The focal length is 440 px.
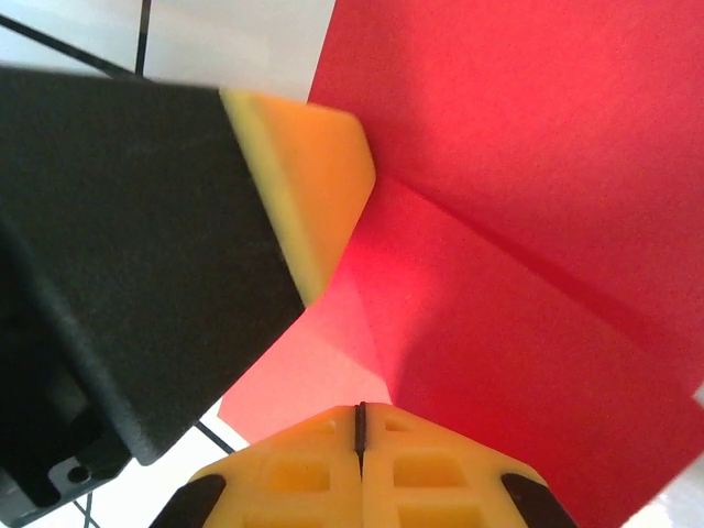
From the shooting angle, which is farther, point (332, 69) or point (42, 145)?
point (332, 69)

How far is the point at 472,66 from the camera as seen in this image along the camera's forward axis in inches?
3.31

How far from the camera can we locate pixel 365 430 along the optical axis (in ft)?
0.25

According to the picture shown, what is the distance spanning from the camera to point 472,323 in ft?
0.31

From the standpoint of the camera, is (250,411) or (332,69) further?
(250,411)

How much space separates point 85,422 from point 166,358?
0.066 feet

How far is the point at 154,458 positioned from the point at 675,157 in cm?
9.6

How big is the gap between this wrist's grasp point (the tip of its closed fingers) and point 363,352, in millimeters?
21

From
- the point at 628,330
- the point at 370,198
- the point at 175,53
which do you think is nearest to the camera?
the point at 628,330

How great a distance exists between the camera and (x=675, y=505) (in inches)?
3.19

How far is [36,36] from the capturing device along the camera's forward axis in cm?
15.3

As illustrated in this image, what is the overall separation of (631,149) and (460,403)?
62mm

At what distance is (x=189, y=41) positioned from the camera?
0.389 feet

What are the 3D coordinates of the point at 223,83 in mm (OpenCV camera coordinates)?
(-34, -50, 115)

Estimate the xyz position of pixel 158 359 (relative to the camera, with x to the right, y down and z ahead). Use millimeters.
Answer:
(-27, 13, 62)

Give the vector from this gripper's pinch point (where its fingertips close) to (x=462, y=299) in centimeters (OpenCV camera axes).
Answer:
(2.2, -2.8, 0.1)

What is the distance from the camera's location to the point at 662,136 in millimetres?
72

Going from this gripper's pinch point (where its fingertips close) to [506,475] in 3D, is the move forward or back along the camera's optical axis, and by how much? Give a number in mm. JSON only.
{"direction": "back", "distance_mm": 31}

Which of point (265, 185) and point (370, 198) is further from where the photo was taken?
point (370, 198)

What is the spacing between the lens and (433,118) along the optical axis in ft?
0.29

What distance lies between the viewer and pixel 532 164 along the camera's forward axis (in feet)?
0.27

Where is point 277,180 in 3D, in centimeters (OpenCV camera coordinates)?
(-1.1, -1.3, 6.4)

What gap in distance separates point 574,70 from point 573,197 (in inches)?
0.87

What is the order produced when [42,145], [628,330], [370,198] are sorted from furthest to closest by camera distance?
[370,198]
[628,330]
[42,145]

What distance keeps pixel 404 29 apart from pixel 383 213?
0.127ft

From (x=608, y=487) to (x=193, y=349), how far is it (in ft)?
0.28

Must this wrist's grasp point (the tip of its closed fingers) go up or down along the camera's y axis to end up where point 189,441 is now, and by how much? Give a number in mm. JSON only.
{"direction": "down", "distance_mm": 27}
